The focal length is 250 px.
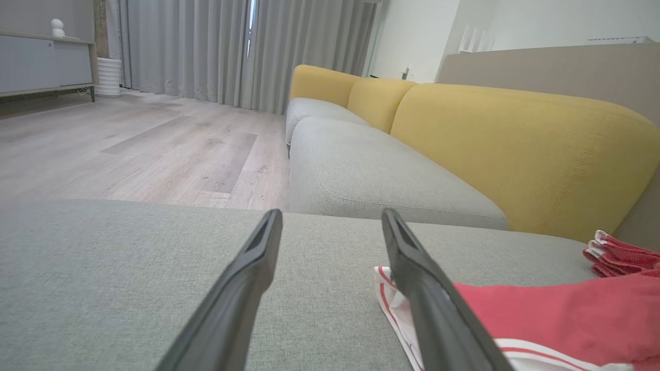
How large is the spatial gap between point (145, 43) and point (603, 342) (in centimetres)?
410.2

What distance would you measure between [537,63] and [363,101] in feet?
4.237

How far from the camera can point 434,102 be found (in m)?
1.197

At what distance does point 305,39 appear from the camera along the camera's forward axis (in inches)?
123.70

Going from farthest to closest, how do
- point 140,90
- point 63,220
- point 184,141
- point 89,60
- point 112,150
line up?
point 140,90 → point 89,60 → point 184,141 → point 112,150 → point 63,220

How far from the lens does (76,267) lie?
209mm

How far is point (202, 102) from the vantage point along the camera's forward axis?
316.8 cm

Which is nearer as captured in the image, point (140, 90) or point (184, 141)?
point (184, 141)

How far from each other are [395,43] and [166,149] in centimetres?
226.1

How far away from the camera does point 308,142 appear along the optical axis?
0.970 meters

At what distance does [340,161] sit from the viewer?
2.396 feet

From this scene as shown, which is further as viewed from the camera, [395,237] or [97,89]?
[97,89]

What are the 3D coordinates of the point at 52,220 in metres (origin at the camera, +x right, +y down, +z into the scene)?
(-0.310, 0.027, 0.266)

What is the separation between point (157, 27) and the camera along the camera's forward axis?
2.835 metres

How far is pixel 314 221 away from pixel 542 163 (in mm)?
670

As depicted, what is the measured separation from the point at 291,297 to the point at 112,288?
144 mm

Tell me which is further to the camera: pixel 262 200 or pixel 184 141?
pixel 184 141

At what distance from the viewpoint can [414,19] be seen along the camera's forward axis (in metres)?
2.115

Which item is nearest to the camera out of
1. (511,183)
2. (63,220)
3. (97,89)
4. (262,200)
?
(63,220)

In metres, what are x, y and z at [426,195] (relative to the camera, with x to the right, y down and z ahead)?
(0.240, -0.003, 0.628)

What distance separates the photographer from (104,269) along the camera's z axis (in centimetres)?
21.2

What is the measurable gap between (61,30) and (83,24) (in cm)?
40.1

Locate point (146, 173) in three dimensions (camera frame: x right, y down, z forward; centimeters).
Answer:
(-86.5, -11.0, 116.9)
